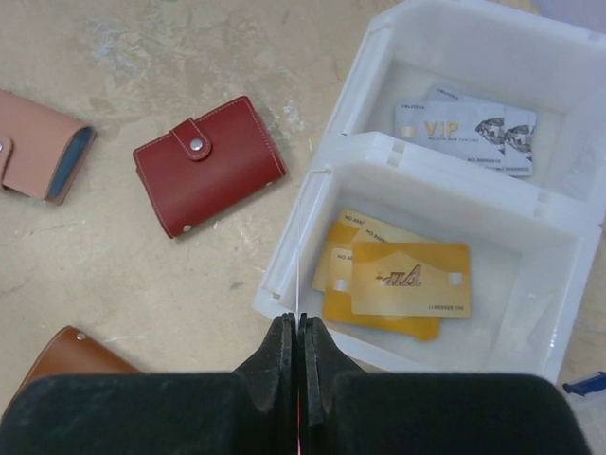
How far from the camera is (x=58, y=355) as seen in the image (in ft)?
0.99

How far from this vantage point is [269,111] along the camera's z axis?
1.147ft

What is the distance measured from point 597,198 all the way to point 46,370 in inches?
15.15

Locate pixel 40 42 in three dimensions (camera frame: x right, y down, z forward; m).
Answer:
(-0.246, -0.173, 0.385)

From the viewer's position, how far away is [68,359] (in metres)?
0.30

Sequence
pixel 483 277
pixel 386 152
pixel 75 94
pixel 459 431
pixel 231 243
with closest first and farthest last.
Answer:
pixel 459 431 < pixel 386 152 < pixel 483 277 < pixel 231 243 < pixel 75 94

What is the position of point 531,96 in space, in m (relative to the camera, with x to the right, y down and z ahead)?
(0.177, -0.101, 0.315)

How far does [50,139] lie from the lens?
0.34m

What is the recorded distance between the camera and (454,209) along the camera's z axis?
26.6 cm

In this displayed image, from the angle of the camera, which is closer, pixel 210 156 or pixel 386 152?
pixel 386 152

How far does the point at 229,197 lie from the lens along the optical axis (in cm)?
32.1

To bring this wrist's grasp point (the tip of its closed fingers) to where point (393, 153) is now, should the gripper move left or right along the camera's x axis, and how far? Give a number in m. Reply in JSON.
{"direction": "right", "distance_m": 0.056}

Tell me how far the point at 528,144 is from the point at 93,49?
0.39 m

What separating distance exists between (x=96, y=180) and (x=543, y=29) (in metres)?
0.35

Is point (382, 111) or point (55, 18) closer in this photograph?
point (382, 111)

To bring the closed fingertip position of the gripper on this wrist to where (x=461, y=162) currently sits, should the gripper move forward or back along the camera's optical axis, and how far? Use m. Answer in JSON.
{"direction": "forward", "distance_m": 0.098}

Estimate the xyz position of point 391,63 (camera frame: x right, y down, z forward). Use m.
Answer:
(0.073, -0.135, 0.339)

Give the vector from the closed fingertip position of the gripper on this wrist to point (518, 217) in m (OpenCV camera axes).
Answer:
(0.128, -0.034, 0.092)

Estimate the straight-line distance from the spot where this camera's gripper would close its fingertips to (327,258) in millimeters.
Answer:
165

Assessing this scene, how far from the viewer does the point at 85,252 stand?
0.34 meters

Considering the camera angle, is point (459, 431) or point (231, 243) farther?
point (231, 243)

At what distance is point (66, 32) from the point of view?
0.38 meters

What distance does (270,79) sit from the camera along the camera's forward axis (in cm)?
35.6

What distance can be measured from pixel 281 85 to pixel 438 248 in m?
0.19

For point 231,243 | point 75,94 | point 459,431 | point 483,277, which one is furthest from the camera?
point 75,94

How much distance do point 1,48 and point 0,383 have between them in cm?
30.2

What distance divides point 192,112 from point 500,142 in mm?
254
